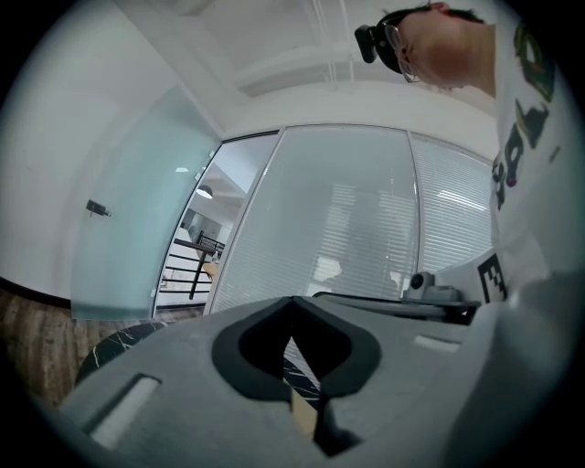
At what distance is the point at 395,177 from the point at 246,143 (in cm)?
155.3

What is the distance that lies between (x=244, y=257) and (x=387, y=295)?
0.83m

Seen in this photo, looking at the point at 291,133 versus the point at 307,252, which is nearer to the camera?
the point at 307,252

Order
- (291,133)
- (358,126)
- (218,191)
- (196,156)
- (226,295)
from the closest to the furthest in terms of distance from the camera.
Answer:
(226,295) → (358,126) → (291,133) → (196,156) → (218,191)

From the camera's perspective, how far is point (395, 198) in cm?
67.0

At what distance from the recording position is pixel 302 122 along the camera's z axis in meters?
1.08

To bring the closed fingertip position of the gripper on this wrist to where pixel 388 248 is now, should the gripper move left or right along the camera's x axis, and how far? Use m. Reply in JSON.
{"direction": "right", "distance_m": 0.479}

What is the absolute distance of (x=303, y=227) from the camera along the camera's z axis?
79.0 centimetres

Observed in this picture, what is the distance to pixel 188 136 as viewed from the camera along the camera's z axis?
3.543ft

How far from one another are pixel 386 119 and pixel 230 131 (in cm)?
172.6

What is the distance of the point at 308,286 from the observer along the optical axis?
0.68 metres

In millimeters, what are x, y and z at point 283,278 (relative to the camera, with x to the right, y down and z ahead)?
(-43, 253, 731)

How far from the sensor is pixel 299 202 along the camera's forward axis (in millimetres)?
849

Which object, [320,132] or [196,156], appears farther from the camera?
[196,156]

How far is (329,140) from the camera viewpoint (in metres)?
0.94

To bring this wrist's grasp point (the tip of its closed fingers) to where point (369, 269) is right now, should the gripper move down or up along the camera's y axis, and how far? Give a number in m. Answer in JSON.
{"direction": "down", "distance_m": 0.129}

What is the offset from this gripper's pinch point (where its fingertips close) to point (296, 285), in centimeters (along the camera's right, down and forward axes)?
(1.8, 22.9, 59.0)

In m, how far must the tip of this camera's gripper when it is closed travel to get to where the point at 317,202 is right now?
0.75

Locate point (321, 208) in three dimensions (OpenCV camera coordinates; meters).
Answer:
(0.172, -0.136, 0.791)

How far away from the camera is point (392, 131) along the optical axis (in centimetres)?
80.3

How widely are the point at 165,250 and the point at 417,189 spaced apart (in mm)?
2216

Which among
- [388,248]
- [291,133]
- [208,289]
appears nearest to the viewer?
[388,248]

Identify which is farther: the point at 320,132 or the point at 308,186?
the point at 320,132

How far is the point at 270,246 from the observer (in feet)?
2.68

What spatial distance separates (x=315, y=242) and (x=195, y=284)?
7.061ft

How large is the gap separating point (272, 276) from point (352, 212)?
0.57 metres

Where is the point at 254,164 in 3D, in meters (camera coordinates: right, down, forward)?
(-0.499, -0.905, 1.719)
